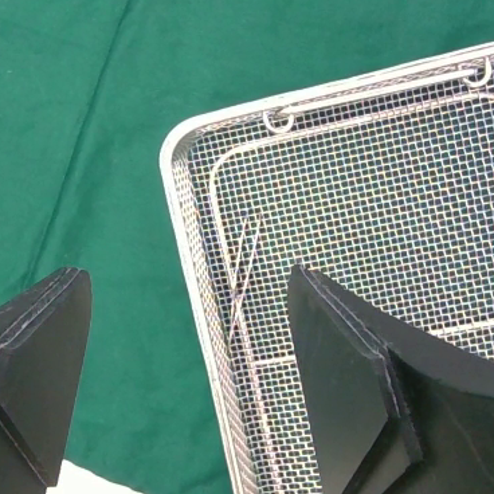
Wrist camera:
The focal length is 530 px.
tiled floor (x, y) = Not in this picture.
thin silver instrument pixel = <239, 290>
